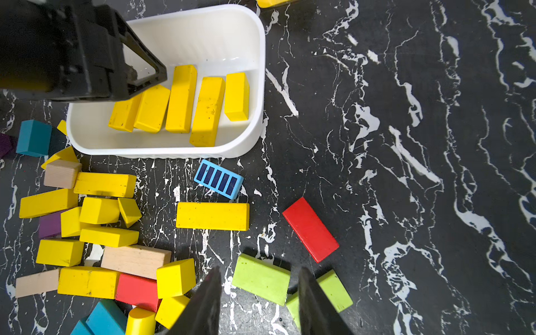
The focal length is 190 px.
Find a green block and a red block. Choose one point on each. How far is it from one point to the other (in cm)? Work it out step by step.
Green block: pixel (261, 278), depth ≈ 20.3 cm
Red block: pixel (319, 241), depth ≈ 19.8 cm
Gap across the image ≈ 7.2 cm
Depth gap = 20.3 − 19.8 = 0.5 cm
Distance = √(gap across the image² + depth gap²) = √(7.2² + 0.5²) = 7.2 cm
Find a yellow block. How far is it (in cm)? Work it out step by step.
Pixel: (213, 85)
Edge pixels: (196, 109), (220, 114)
Span in pixels = √((220 − 196)² + (114 − 109)²) = 25 px
True span ≈ 3.3 cm
Depth = focal length × true span ÷ span in pixels = 190 × 3.3 ÷ 25 = 25.1 cm
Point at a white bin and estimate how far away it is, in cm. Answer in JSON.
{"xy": [211, 37], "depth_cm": 24.7}
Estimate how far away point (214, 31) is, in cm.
23.9
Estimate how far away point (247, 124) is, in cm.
25.2
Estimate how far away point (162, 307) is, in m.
0.216
